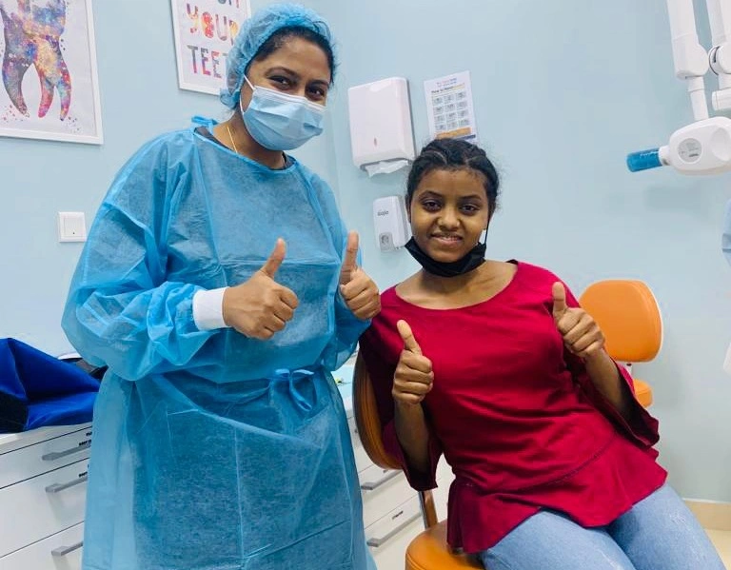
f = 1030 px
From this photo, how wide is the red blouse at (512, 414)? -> around 47.5 cm
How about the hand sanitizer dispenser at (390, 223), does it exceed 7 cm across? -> yes
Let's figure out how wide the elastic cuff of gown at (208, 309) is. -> around 7.1 cm
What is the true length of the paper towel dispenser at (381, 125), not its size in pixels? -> around 31.3 cm
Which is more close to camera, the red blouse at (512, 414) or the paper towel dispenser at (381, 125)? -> the red blouse
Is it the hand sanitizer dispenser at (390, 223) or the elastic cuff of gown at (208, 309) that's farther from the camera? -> the hand sanitizer dispenser
